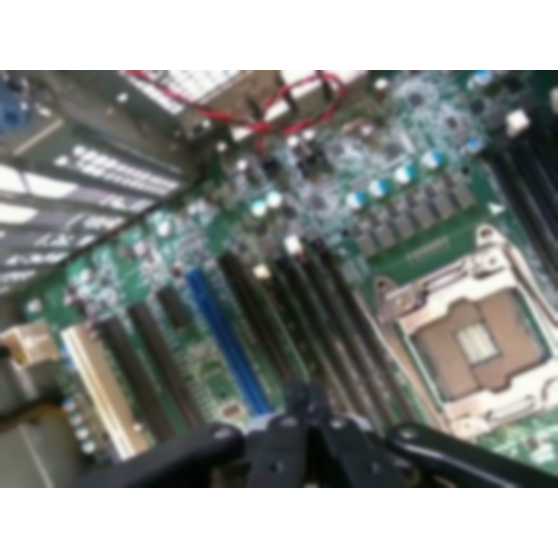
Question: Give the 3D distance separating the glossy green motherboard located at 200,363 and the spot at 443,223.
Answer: Somewhere around 6.0 in.

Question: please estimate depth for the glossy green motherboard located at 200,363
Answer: Estimated at 9.2 in.

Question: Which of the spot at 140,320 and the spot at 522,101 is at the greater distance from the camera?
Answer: The spot at 140,320, it's more distant.

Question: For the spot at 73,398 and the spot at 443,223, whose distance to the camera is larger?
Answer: I think the spot at 73,398.

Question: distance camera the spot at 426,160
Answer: Around 7.7 in.

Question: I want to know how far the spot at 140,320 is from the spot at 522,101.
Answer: It's about 8.8 in.

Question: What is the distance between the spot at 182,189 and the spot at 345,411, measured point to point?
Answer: My estimate is 5.9 in.

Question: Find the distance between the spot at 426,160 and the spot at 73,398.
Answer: Straight line: 9.5 in.

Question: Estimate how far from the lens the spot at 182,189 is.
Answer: It's about 8.8 in away.

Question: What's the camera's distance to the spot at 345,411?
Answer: Somewhere near 8.5 in.

